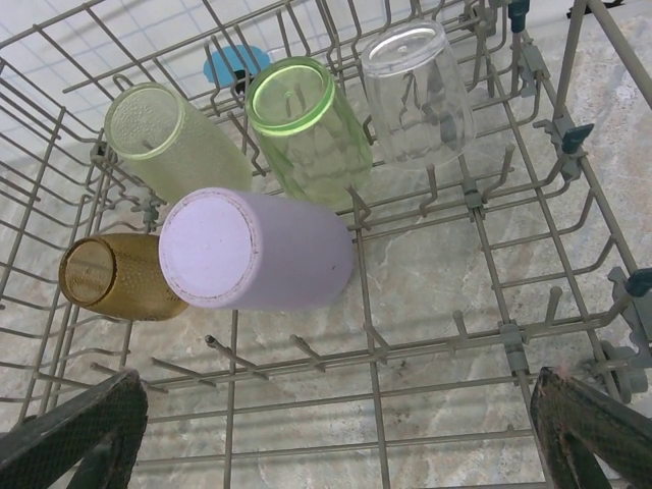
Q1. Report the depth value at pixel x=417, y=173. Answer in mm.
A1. 361 millimeters

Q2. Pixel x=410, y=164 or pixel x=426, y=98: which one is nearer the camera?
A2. pixel x=426, y=98

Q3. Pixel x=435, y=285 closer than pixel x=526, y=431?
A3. no

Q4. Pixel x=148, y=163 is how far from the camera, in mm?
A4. 269 millimeters

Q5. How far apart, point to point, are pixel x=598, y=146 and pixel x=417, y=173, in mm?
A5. 144 millimeters

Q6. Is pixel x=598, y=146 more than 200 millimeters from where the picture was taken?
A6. yes

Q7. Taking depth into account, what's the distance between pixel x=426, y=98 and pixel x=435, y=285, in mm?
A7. 139 millimeters

